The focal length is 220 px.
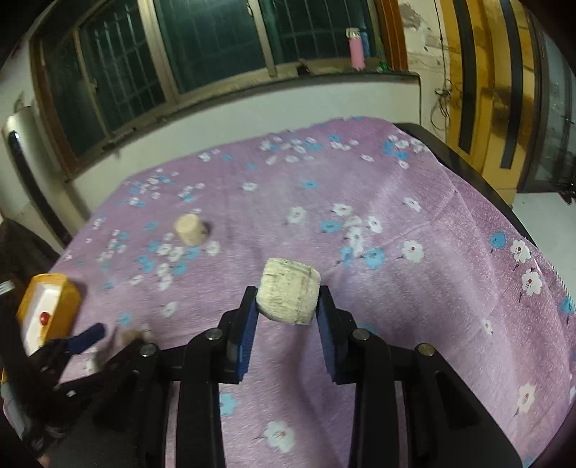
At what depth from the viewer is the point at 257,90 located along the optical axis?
91.7 cm

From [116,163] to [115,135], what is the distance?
0.23 meters

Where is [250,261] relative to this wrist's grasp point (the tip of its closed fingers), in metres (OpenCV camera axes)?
(-0.036, -0.012, 0.090)

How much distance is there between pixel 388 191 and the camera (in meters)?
0.25

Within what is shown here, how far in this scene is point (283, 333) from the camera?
0.16 meters

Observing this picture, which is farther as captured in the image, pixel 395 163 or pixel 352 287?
pixel 395 163

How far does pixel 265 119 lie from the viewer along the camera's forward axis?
3.366 feet

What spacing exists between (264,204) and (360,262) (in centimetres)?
15.2

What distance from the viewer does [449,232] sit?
0.18 metres

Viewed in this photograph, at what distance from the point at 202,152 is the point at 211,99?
2.202ft

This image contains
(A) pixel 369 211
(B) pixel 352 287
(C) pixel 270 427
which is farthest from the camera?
(A) pixel 369 211

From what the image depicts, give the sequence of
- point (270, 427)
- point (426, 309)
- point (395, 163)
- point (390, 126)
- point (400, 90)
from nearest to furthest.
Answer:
point (270, 427) < point (426, 309) < point (395, 163) < point (390, 126) < point (400, 90)

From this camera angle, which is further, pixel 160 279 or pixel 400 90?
pixel 400 90

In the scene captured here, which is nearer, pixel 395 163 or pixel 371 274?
pixel 371 274

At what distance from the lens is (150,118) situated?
107.8 centimetres

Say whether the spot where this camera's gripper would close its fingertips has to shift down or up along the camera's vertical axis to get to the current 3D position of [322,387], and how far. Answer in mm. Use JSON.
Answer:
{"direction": "down", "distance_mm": 64}

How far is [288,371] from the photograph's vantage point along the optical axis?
0.446 ft

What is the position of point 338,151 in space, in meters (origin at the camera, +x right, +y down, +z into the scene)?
(0.092, -0.151, 0.359)

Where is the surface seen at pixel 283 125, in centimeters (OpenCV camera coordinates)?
(-0.8, -57.7, 104.6)

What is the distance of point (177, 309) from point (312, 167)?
0.873 ft

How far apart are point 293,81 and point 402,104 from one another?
1.905 feet

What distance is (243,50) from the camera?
0.86m

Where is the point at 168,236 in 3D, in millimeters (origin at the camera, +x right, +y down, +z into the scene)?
(-167, -1, 286)

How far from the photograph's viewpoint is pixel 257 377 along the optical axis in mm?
137

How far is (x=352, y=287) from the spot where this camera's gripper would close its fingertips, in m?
0.07

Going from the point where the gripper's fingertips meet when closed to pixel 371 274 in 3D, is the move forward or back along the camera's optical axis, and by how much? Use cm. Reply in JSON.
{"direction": "forward", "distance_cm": 4.3}

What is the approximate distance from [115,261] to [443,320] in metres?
0.42
